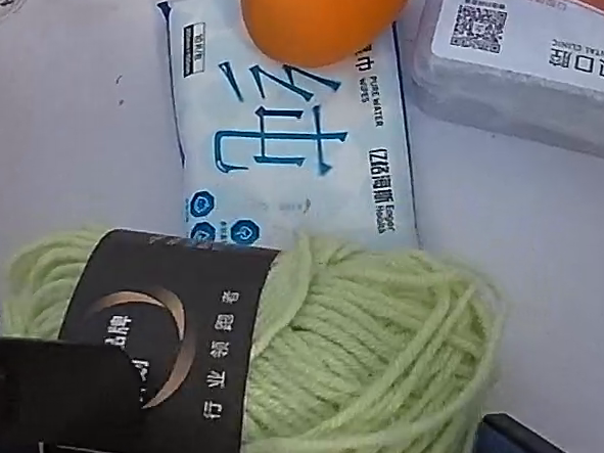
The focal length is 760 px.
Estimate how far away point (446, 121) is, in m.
0.232
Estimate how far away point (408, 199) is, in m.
0.211
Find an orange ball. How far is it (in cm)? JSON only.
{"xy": [315, 1], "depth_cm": 20.9}
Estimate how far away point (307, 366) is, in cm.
14.9
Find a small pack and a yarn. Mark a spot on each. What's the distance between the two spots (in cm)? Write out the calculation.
Small pack: pixel (287, 149), depth: about 22.2 cm
Yarn: pixel (372, 352), depth: about 15.0 cm
Offset in the image plane: about 5.2 cm
Depth offset = 22.2 - 15.0 = 7.2 cm
Total distance = sqrt(offset in the image plane^2 + depth offset^2) = sqrt(5.2^2 + 7.2^2) = 8.9 cm
